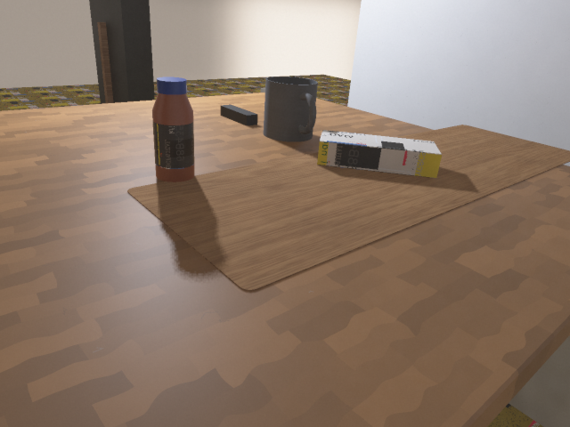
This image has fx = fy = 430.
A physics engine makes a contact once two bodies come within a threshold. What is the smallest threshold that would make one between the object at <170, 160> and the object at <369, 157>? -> About 15.9cm.
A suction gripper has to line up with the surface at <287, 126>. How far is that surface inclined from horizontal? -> About 90°.
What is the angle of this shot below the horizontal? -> About 25°.
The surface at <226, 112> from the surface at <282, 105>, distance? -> About 16.3cm.
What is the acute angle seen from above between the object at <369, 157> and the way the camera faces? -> About 83°.
